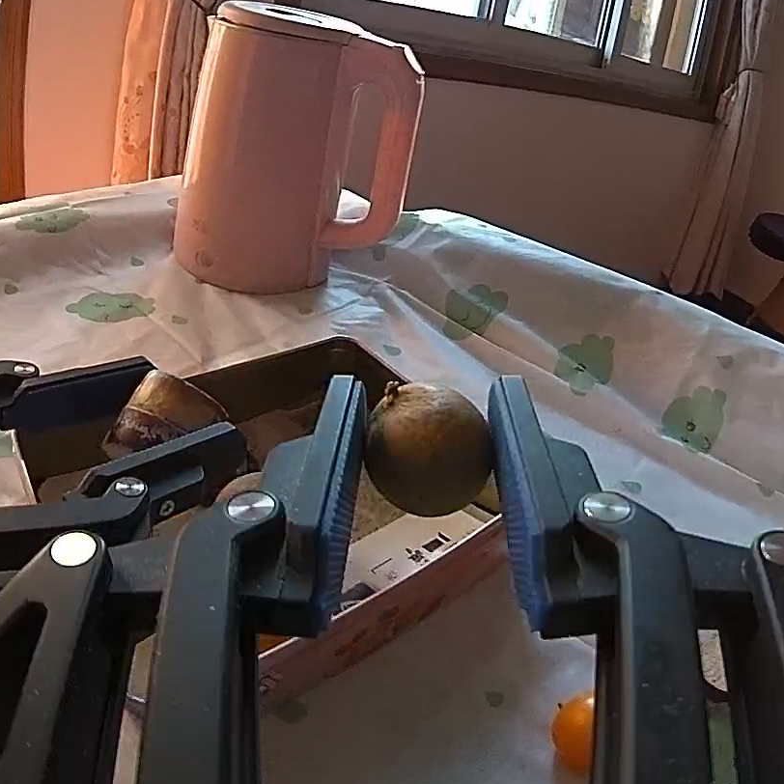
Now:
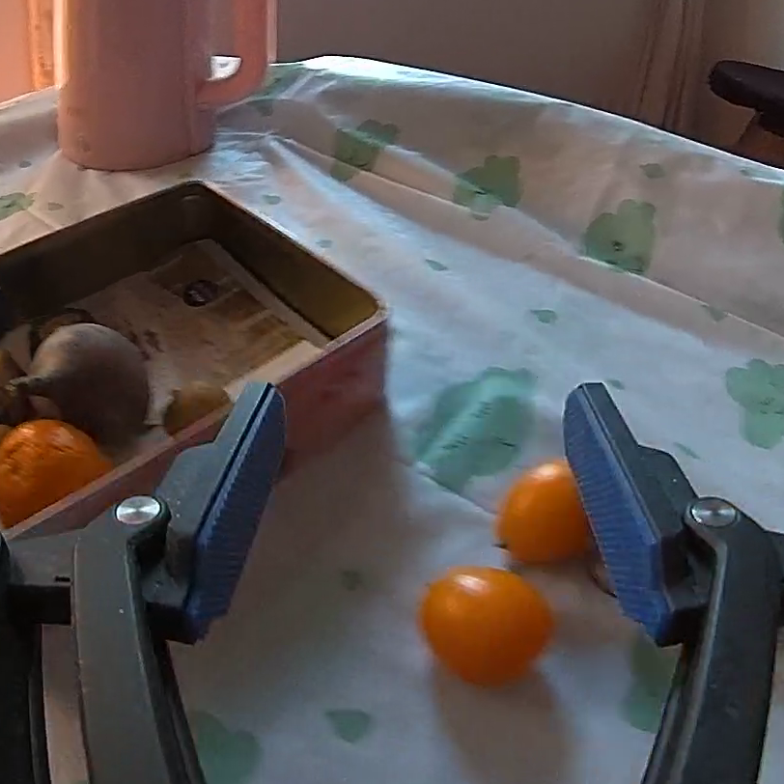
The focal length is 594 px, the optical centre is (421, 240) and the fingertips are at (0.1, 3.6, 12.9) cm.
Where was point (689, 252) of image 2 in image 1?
[749, 435]
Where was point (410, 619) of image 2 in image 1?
[543, 729]
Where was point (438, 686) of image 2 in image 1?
[558, 778]
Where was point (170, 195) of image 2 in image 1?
[321, 347]
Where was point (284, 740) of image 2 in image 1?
out of view
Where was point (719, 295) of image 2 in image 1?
[770, 474]
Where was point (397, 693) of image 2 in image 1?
out of view
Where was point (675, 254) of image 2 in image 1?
[738, 436]
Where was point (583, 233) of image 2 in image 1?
[663, 413]
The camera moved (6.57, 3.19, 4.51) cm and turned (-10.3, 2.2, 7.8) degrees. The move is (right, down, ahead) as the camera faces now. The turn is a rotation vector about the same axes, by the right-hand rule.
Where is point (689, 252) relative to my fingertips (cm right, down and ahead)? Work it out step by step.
In image 1: (749, 435)
Lens distortion: too large to triangulate
Depth ~ 32.8 cm
Right of the camera ~ 16.0 cm
Down from the camera ~ 0.7 cm
From the fingertips = (right, down, depth) - fingertips = (16.0, 0.7, 32.8) - (0.1, 3.6, 12.9) = (15.9, -2.9, 19.9) cm
Would closing now pinch that exact spot? no
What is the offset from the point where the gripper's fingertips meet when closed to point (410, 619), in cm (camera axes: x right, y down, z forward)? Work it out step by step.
In image 1: (543, 729)
Lens distortion: too large to triangulate
Depth ~ 15.8 cm
Right of the camera ~ -0.3 cm
Down from the camera ~ 11.8 cm
From the fingertips = (right, down, depth) - fingertips = (-0.3, 11.8, 15.8) - (0.1, 3.6, 12.9) = (-0.4, 8.2, 2.9) cm
Would closing now pinch that exact spot? no
